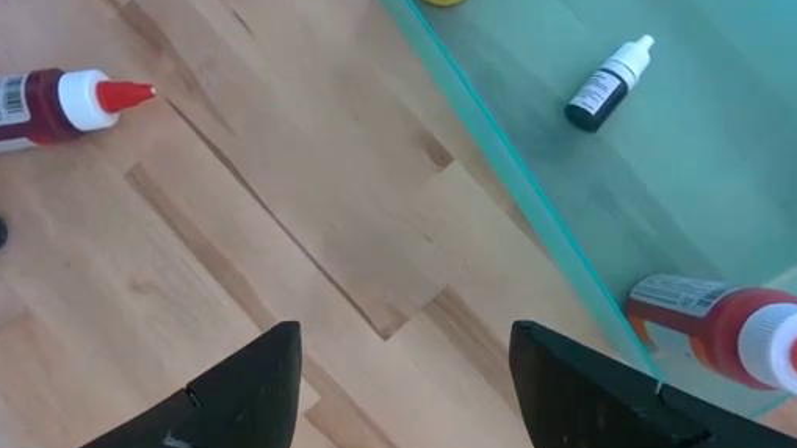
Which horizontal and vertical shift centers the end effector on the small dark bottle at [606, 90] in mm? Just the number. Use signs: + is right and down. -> 96, -49
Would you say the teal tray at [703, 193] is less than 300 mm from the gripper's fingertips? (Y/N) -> Y.
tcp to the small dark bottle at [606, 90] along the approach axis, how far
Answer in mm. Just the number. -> 146
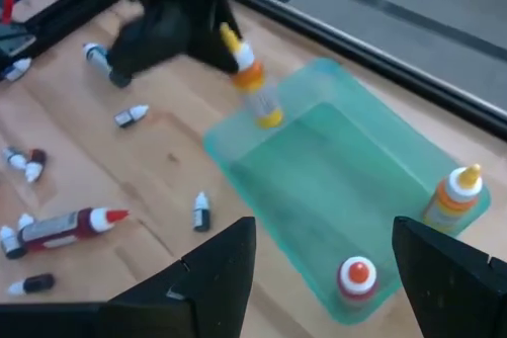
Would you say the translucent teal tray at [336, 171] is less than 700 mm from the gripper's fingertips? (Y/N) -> Y.
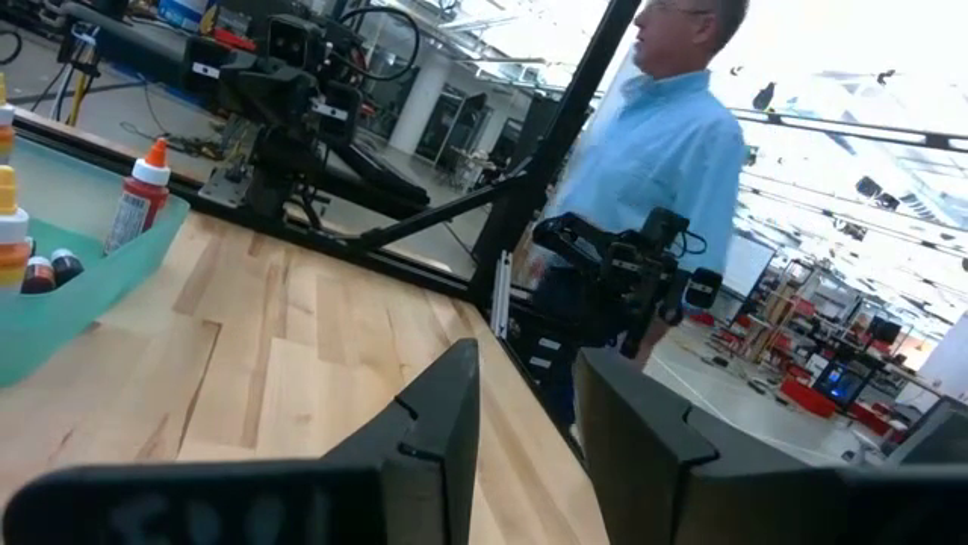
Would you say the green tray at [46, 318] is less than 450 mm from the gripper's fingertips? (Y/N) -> Y.
